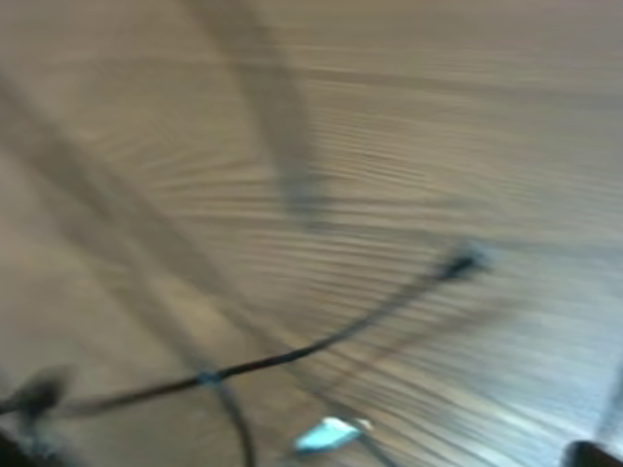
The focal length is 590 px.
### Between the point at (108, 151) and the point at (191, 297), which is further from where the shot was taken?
point at (108, 151)

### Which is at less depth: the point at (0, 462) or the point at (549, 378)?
point at (0, 462)

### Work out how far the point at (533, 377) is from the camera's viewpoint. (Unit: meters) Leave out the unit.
0.349

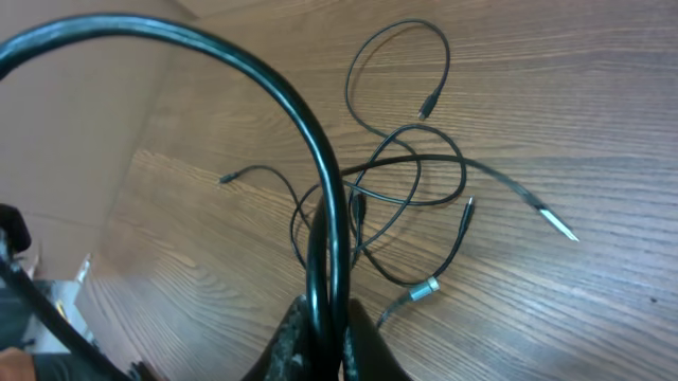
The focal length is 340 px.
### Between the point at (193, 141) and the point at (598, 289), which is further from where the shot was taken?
point at (193, 141)

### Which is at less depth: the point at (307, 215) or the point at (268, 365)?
point at (268, 365)

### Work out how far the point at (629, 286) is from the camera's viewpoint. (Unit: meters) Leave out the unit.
0.264

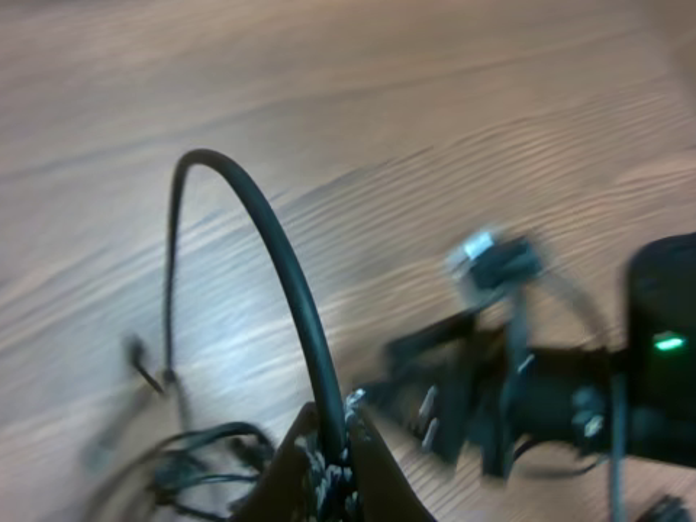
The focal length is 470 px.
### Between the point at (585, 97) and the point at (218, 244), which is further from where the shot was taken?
point at (585, 97)

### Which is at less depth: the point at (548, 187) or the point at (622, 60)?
point at (548, 187)

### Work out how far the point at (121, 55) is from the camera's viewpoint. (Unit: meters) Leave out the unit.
0.469

